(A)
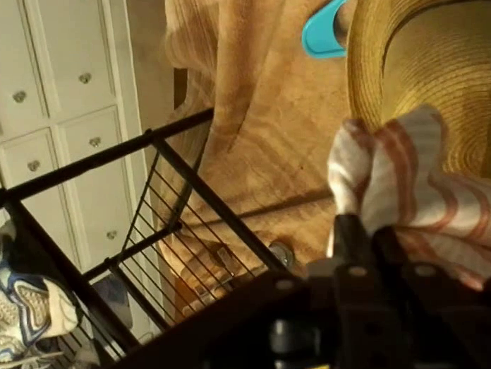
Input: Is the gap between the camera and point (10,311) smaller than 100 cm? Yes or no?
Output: Yes.
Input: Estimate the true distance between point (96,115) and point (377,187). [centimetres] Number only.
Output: 185.2
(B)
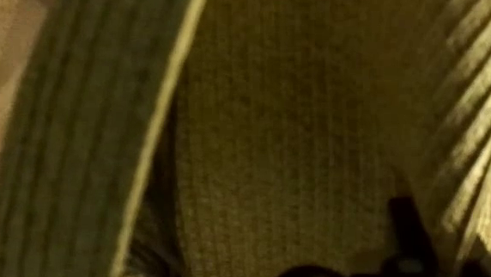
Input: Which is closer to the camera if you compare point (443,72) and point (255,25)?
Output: point (443,72)
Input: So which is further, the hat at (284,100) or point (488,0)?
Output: hat at (284,100)
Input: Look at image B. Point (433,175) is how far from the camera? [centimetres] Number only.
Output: 12.2
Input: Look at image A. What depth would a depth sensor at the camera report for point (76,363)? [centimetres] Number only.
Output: 42.1
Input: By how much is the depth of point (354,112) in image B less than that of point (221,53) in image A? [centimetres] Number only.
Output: 44.7
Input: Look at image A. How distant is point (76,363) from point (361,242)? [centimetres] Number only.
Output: 34.9
